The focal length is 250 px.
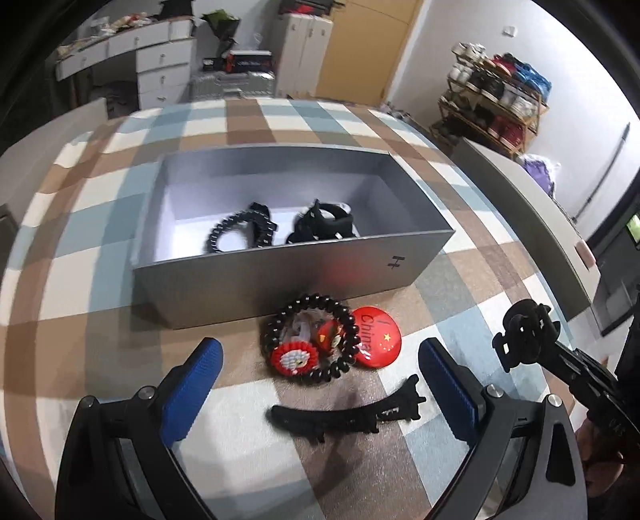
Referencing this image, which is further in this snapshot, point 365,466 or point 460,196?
point 460,196

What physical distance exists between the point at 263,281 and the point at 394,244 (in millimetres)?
72

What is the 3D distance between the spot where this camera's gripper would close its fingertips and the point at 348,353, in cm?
1.8

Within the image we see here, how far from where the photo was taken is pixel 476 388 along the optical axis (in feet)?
0.220

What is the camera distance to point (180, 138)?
25.5 centimetres

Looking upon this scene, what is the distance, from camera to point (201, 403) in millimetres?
79

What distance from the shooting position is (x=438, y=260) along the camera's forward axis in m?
0.220

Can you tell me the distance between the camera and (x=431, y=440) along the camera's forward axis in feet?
0.401

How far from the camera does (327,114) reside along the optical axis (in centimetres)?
39.2

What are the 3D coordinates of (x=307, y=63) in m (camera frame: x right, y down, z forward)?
(-0.081, -1.300, 1.106)

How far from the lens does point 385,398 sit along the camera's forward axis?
128mm

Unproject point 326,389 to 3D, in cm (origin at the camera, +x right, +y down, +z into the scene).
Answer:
(0.4, 6.7, 13.3)

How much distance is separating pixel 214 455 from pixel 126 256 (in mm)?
154

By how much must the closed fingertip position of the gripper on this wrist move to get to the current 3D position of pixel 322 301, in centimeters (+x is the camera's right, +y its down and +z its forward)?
(0.1, -1.9, 0.5)

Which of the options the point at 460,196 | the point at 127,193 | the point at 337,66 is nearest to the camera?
the point at 127,193

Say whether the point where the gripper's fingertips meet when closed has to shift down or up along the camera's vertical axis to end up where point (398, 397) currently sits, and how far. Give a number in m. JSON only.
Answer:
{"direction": "down", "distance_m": 0.039}

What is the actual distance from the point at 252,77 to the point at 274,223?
1.278m

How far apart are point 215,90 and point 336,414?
1430 mm

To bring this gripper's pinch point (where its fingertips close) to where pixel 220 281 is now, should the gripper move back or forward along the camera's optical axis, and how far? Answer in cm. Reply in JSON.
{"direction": "back", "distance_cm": 2.4}

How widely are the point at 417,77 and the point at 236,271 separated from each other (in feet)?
8.089

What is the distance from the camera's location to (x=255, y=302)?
0.133 m

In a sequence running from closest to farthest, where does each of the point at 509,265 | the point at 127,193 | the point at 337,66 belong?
1. the point at 127,193
2. the point at 509,265
3. the point at 337,66

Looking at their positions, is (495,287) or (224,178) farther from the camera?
(495,287)

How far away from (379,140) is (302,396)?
0.393 meters

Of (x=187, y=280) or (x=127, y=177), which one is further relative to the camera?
(x=127, y=177)

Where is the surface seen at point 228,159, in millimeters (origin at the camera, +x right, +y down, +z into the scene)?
(-64, -80, 150)

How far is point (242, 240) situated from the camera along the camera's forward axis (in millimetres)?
178
